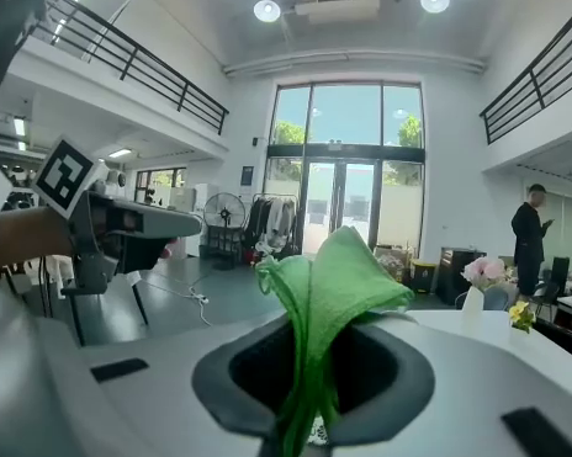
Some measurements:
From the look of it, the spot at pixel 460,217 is 2.52 metres from the camera.
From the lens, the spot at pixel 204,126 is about 3.72 metres away.
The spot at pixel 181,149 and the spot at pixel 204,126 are 1.30 metres apart.
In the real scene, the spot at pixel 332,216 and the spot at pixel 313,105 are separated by 2.65 metres, point to point.
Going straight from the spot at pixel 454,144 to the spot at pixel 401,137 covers 1.10 metres.
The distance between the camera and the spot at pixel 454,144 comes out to 2.47 metres.
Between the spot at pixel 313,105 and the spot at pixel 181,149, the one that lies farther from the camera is the spot at pixel 181,149.
